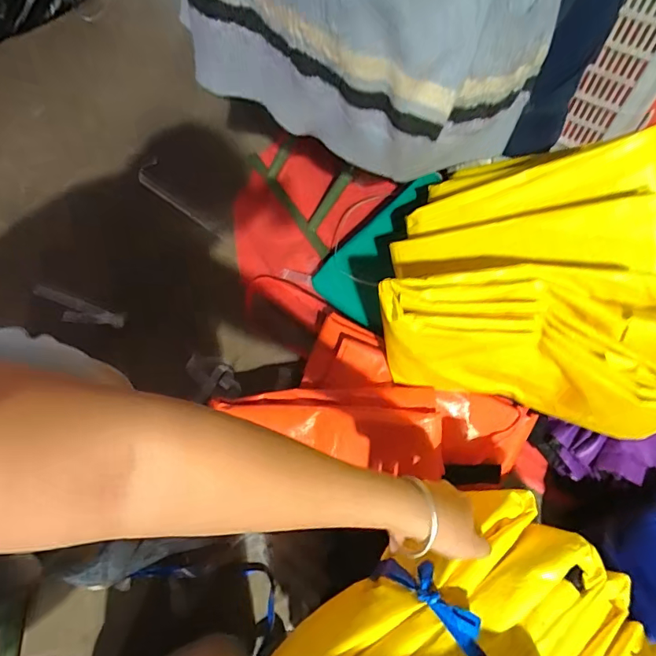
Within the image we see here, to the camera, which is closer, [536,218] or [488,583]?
[488,583]

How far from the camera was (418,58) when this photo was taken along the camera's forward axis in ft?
1.593

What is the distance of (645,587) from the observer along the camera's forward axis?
476mm

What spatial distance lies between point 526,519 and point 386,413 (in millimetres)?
207

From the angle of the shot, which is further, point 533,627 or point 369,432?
point 369,432

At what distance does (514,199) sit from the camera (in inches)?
23.30

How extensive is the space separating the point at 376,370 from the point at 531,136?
0.467 metres

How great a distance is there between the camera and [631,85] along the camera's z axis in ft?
2.600

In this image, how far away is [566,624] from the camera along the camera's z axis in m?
0.379

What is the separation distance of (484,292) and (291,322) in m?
0.394

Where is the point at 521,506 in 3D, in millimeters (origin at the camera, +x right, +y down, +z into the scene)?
(185, 171, 423)

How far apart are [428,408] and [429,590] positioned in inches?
8.95

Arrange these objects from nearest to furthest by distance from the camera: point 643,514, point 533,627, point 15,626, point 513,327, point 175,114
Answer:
point 533,627, point 513,327, point 643,514, point 15,626, point 175,114

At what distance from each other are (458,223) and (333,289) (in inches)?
9.44

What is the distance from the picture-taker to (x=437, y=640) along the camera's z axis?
0.363 metres

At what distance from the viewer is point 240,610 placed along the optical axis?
613 mm

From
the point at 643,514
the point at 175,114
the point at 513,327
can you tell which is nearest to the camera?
the point at 513,327

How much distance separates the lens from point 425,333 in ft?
1.566

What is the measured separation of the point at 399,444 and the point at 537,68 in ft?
1.654

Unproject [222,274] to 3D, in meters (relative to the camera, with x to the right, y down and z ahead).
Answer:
(-0.204, -0.103, 0.914)

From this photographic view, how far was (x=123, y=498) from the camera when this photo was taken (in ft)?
0.783

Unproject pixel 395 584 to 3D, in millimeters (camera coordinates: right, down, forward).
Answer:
(62, 235, 404)

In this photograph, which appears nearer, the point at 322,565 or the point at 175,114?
the point at 322,565
